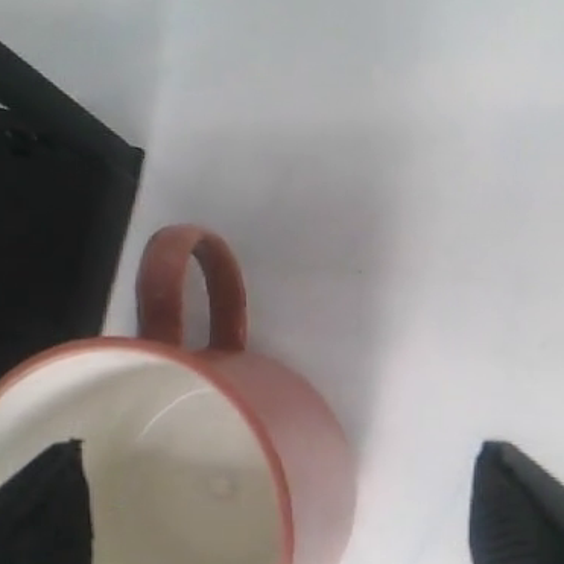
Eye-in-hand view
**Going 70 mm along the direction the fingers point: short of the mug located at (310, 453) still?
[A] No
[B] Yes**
[A]

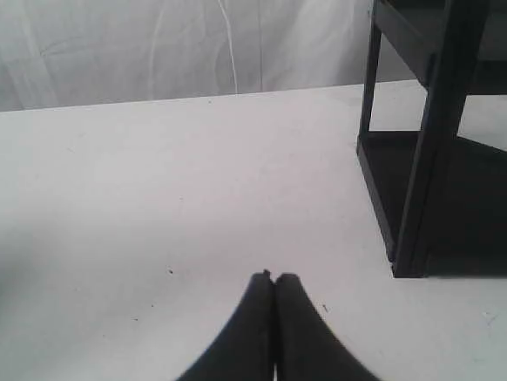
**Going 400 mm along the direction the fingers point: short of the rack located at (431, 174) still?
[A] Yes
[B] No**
[B]

